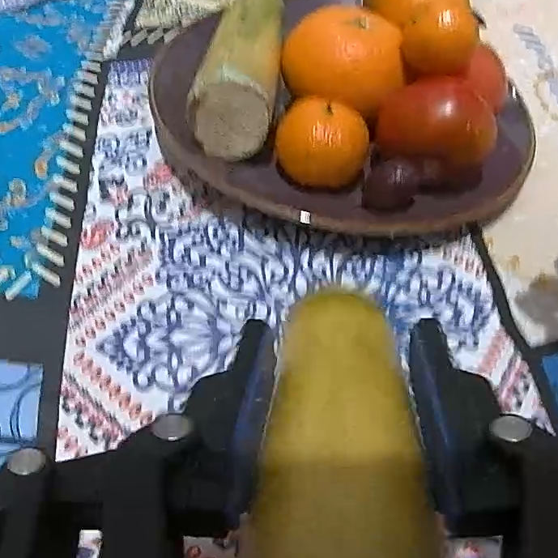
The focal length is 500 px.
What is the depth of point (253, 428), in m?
0.088
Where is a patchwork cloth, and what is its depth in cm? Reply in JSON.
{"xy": [3, 271], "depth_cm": 16.5}
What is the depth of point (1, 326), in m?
0.149
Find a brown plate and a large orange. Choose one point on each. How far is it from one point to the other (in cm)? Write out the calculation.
Brown plate: at (255, 184), depth ≈ 19.6 cm
Large orange: at (341, 56), depth ≈ 21.0 cm
Offset across the image ≈ 6.6 cm
Depth offset = 21.0 − 19.6 = 1.4 cm
Total distance = √(offset across the image² + depth offset²) = √(6.6² + 1.4²) = 6.7 cm
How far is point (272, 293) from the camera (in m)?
0.177
